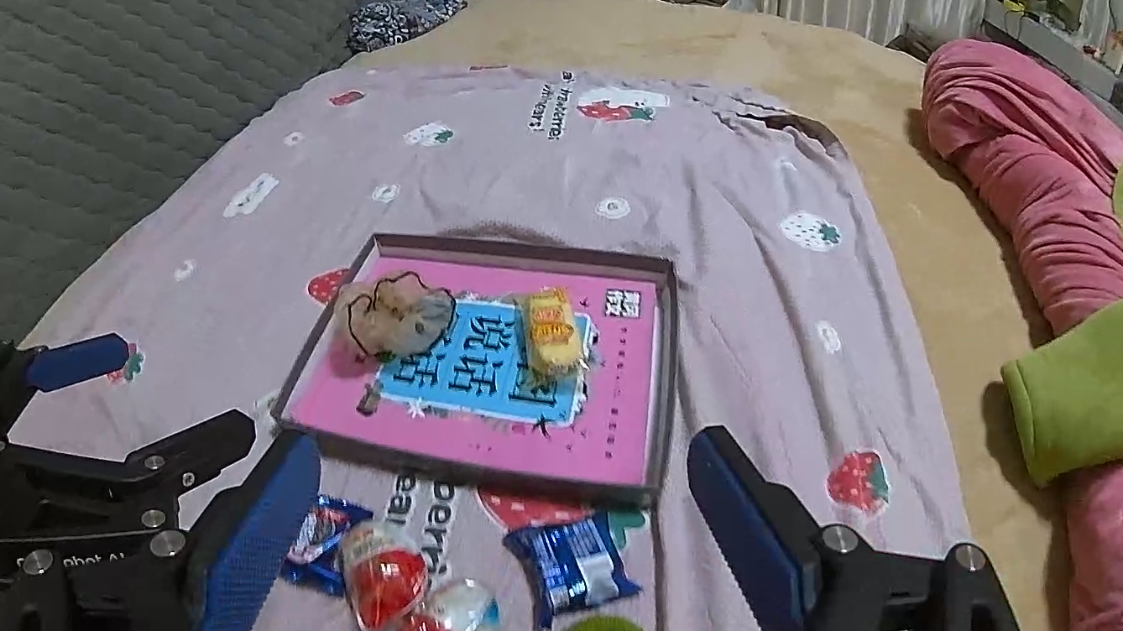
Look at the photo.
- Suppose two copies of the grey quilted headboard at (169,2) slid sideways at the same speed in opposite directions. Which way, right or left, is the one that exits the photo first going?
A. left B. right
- A
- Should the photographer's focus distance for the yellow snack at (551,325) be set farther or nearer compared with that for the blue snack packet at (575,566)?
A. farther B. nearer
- A
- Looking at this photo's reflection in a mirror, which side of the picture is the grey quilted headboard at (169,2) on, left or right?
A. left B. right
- B
